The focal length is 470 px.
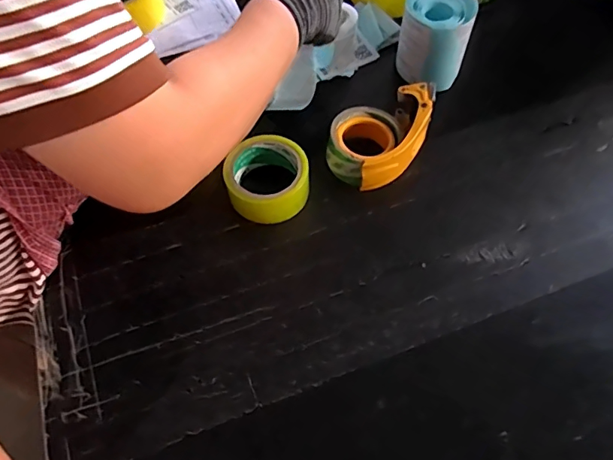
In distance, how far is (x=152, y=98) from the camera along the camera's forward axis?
0.328 metres

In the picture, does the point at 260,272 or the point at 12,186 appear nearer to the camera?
the point at 12,186

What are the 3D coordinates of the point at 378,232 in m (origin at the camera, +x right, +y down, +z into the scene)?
(0.084, 0.003, 0.546)

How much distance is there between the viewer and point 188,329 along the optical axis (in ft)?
1.631

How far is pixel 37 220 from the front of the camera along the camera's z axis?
18.35 inches

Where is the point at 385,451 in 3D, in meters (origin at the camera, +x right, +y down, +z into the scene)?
(0.072, 0.201, 0.430)

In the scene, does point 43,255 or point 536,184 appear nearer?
point 43,255

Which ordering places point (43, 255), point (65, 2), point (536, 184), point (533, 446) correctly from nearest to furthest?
point (65, 2) < point (533, 446) < point (43, 255) < point (536, 184)

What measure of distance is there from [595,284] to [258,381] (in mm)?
371

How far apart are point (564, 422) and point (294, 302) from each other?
0.911 feet

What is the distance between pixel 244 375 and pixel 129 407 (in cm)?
11.4

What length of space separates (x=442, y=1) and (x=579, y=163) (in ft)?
0.865

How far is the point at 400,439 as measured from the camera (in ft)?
1.424

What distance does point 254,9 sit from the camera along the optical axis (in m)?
0.455

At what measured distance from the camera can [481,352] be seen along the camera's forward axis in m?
0.472

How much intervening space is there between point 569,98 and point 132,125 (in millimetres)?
579

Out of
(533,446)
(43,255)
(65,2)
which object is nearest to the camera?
(65,2)

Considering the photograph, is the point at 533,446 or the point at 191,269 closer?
the point at 533,446

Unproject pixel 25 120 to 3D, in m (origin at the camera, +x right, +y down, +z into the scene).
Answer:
(-0.169, -0.066, 0.284)

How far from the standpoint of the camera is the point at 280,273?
0.526 meters

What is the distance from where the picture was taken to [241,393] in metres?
0.464

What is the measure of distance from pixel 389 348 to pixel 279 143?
0.266 m

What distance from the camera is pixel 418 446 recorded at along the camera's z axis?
0.430 metres
